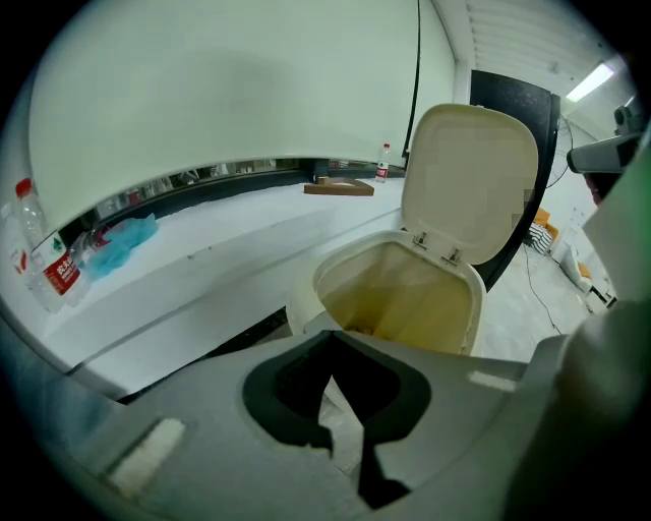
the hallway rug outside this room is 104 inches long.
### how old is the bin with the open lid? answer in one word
unknown

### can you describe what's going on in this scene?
a wide-angle camera looks over a grey gripper at a pale bin with its lid open, next to a white ledge. some plastic bottles and a crumpled blue piece of plastic sit on the left of the ledge, with another small bottle further along. in the background on the right there's a bright ceiling light, a pale floor and a cable.

### distance camera the spot at (274,285)
Round it.
39 centimeters

### How do the spot at (418,221) and the spot at (251,284) compare, which is closer to the camera?
the spot at (418,221)

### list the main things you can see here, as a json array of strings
["plastic bottles", "blue crumpled plastic", "open bin with lid", "white ledge", "brown wooden piece", "ceiling light", "cable"]

### What's the distance to the spot at (203,181) from the camera position? Round it.
38 centimeters

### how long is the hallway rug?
104 inches long

### Give me the range from the camera to the white ledge at (239,233). Round it.
26 centimeters

